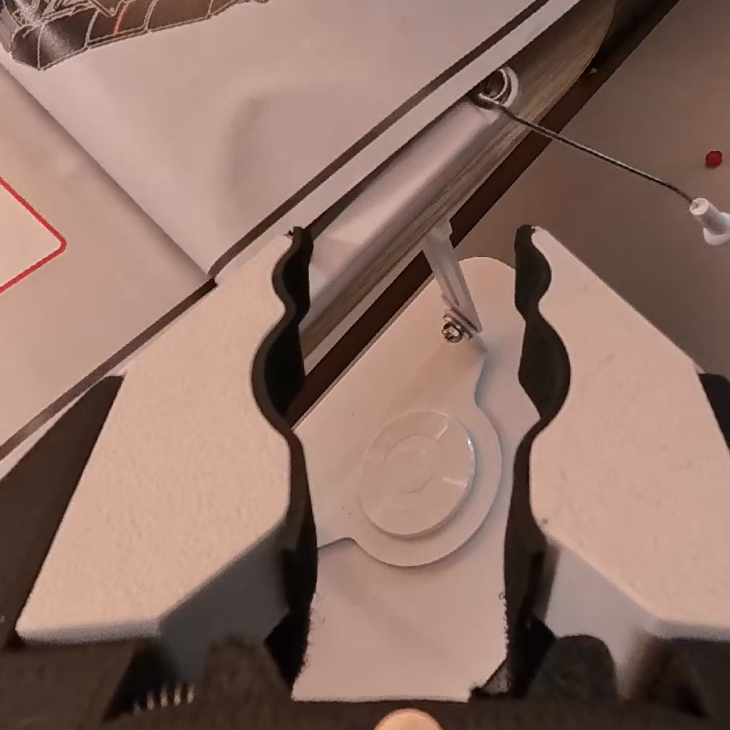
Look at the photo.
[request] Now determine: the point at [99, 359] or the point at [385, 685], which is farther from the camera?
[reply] point at [385, 685]
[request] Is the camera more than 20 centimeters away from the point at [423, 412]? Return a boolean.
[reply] true
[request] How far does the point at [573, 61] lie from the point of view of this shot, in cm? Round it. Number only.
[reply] 17
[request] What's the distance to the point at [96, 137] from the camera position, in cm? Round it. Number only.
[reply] 15
